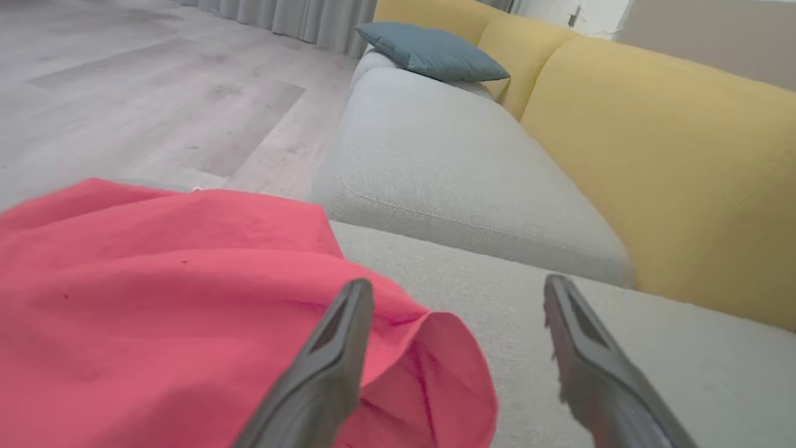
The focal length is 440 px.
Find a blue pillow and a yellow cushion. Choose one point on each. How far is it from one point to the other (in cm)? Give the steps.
Blue pillow: at (430, 51), depth: about 163.2 cm
Yellow cushion: at (737, 180), depth: about 67.5 cm
Difference across the image: about 83.2 cm
Depth difference = 163.2 - 67.5 = 95.7 cm
Total distance = sqrt(difference across the image^2 + depth difference^2) = sqrt(83.2^2 + 95.7^2) = 126.8 cm
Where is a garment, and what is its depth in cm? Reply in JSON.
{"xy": [98, 330], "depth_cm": 17.7}
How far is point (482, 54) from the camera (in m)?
1.79
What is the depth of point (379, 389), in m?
0.23
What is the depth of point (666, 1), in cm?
151.0
